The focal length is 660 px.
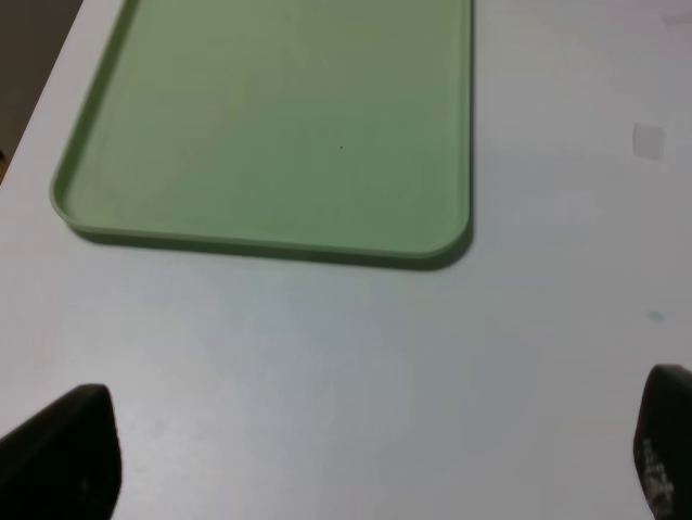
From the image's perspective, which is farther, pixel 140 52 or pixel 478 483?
pixel 140 52

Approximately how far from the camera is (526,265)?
392 mm

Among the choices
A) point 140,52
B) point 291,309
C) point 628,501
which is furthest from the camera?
point 140,52

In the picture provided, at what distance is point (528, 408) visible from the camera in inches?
13.72

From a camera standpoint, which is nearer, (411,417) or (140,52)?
(411,417)

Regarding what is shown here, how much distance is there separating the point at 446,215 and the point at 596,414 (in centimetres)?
14.1

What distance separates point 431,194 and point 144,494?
236 millimetres

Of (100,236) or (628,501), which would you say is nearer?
(628,501)

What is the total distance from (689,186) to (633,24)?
150mm

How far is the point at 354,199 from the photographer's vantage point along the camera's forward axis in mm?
416

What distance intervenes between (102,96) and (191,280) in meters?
0.166

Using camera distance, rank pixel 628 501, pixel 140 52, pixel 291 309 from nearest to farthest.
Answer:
pixel 628 501, pixel 291 309, pixel 140 52

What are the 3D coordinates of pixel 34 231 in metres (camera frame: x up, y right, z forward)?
(0.017, -0.192, 0.410)

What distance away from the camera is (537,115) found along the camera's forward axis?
450 millimetres

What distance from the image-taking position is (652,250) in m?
0.396

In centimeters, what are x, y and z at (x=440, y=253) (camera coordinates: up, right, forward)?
(0.4, 5.7, 39.5)

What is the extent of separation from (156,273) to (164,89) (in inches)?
5.82

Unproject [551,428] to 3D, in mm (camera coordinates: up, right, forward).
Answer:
(-87, 106, 343)

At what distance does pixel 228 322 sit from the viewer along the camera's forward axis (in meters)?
0.376

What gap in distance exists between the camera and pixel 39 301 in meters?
0.385

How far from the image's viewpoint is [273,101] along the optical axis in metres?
0.458

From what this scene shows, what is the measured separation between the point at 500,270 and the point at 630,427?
0.353 feet

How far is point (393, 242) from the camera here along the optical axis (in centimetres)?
39.9
